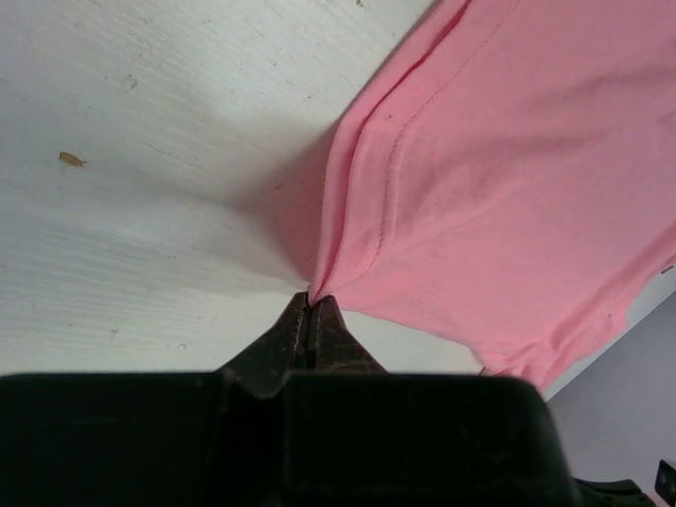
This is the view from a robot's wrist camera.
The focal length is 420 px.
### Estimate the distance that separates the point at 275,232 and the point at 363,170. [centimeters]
4.6

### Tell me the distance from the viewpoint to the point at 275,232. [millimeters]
181

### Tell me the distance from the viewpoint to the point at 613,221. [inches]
13.0

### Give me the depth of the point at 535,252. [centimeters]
29.9

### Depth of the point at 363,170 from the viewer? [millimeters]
175

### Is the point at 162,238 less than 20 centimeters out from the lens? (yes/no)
yes

